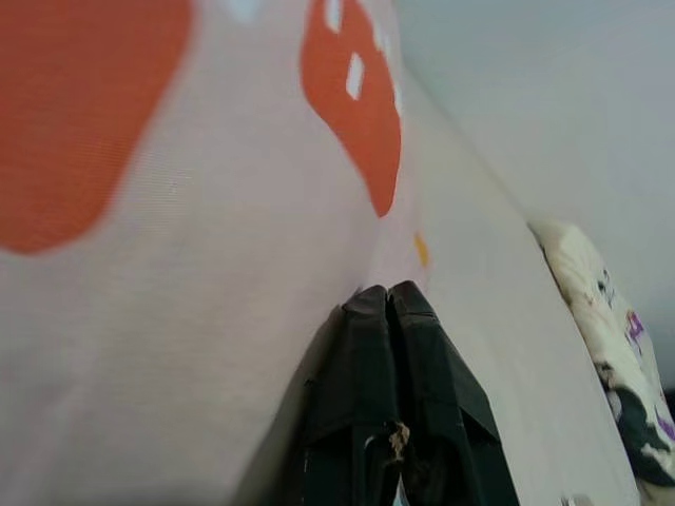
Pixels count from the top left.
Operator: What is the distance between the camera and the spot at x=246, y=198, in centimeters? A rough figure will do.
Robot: The camera is 8 cm from the spot at x=246, y=198.
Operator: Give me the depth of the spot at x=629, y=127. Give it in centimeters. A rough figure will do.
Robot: Depth: 89 cm.
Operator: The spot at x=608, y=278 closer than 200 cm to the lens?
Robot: yep
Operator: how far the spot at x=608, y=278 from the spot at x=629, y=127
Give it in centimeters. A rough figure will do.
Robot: Close to 41 cm.
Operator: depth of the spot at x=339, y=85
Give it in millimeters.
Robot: About 110 mm from the camera.
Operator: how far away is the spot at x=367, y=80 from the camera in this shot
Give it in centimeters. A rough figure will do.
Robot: That's 12 cm.
